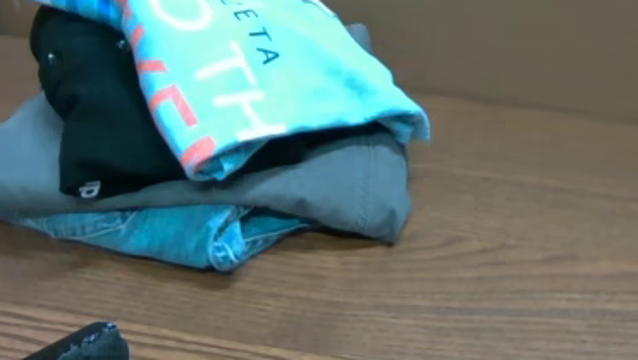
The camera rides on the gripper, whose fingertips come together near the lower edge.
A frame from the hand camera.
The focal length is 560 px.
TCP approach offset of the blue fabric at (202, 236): 7.8 inches.
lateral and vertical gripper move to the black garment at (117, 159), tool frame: Left: 6.0 inches / down: 2.4 inches.
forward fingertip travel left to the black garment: 7.9 inches.
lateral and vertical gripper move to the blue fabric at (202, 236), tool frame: Left: 4.4 inches / down: 4.3 inches.
